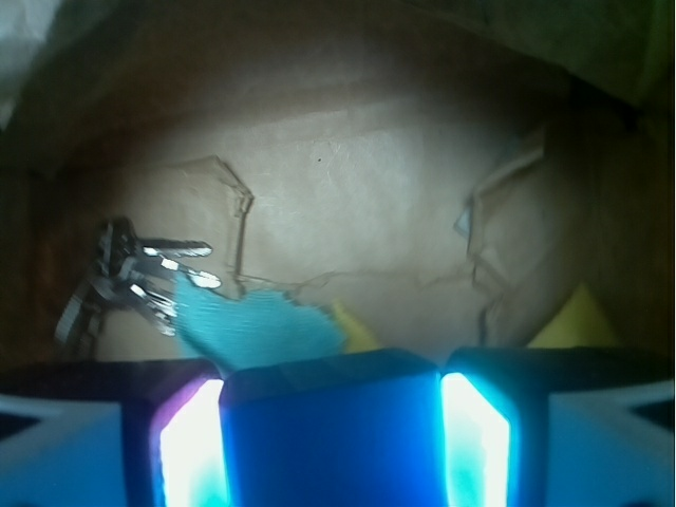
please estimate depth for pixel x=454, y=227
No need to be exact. Roughly 6 in
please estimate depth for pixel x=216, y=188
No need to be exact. Roughly 6 in
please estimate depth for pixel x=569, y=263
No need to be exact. Roughly 6 in
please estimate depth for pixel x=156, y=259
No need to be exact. Roughly 6 in
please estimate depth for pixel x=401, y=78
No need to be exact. Roughly 5 in
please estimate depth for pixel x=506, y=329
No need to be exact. Roughly 6 in
